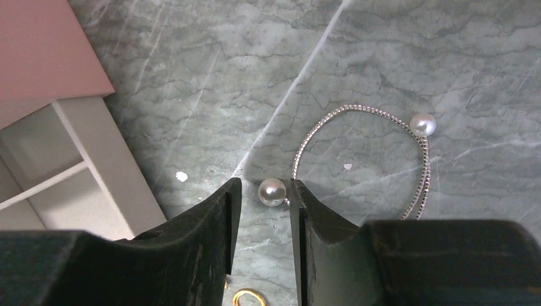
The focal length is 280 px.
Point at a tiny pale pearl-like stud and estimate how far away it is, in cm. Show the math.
Location: (423, 121)
Opposite edges: (422, 113), (422, 136)
Size in pixels = 136 − 113 = 23 px
Actual size ≈ 1.1 cm
Depth = focal length × actual size ÷ size in pixels = 280 × 1.1 ÷ 23 = 13.4 cm
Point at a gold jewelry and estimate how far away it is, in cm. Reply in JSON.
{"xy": [245, 291], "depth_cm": 18.2}
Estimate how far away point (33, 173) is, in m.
0.171
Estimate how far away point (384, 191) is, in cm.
15.2
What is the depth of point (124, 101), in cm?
15.9
